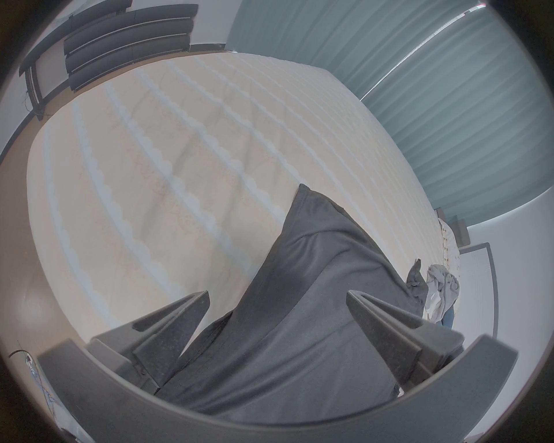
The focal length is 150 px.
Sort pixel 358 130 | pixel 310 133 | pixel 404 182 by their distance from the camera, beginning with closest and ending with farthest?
1. pixel 310 133
2. pixel 358 130
3. pixel 404 182

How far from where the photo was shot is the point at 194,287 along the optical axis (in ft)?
0.44

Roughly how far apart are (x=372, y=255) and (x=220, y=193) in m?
0.28

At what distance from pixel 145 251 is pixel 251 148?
0.642 feet

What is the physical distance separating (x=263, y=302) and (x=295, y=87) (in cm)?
55.8

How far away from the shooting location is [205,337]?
0.12m

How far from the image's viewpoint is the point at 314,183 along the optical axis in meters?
0.25

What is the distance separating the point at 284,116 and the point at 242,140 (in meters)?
0.14

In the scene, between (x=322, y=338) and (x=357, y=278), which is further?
(x=357, y=278)

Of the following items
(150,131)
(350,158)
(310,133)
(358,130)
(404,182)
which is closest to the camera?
(150,131)

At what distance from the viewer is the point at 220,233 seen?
0.531 ft

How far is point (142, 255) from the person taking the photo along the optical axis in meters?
0.12

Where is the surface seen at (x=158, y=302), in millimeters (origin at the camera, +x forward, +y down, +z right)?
(112, 80, -116)

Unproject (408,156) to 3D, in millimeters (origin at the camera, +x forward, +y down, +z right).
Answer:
(998, -577, 1185)

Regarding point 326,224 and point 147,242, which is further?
point 326,224

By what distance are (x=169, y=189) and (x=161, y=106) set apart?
0.16 metres

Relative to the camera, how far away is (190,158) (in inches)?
6.64

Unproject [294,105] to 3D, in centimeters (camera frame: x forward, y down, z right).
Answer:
(31.9, -29.2, 4.7)

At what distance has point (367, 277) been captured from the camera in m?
0.23

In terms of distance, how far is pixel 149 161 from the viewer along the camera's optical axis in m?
0.14

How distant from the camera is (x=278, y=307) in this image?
0.16 m

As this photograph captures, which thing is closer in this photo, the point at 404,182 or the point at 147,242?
the point at 147,242

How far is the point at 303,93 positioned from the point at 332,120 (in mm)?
128
